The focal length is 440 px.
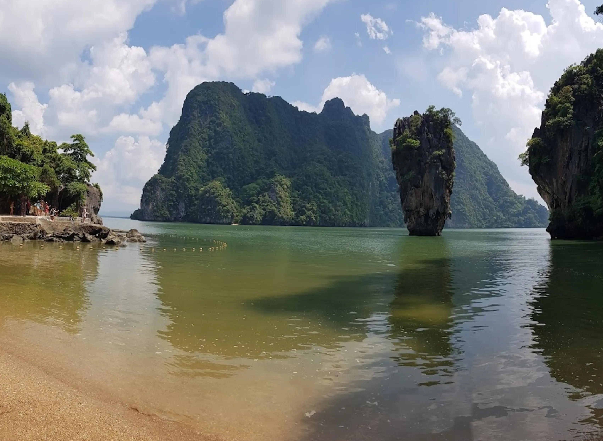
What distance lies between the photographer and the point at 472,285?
1663cm

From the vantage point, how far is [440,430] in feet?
16.5

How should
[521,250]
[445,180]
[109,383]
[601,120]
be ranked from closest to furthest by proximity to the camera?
[109,383] → [521,250] → [601,120] → [445,180]

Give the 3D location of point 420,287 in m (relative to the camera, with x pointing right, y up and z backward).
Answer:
(4.30, -2.45, -15.94)

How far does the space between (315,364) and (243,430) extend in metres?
2.51

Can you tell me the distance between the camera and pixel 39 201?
41544 mm

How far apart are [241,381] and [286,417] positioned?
1281 mm

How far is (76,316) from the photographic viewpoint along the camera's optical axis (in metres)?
10.2

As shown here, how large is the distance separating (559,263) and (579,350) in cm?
1928

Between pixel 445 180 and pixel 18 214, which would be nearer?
pixel 18 214

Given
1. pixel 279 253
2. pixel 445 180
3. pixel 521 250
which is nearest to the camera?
pixel 279 253

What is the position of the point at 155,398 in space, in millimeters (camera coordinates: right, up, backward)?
(-1935, -2351, -5755)

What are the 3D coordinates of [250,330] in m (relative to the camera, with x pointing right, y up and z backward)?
(-1.08, -2.32, -9.27)

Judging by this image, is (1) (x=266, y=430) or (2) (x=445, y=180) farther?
(2) (x=445, y=180)

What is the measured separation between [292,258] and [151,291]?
14100 millimetres

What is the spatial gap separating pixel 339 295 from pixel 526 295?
20.0ft

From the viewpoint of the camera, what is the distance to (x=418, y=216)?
7092cm

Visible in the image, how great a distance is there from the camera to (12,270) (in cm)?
1699

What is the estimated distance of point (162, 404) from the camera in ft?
18.2

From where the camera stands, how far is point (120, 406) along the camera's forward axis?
5.41 m

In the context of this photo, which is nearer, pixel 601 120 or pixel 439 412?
pixel 439 412

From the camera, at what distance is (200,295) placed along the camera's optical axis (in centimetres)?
1323

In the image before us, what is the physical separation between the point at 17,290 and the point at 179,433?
10864mm
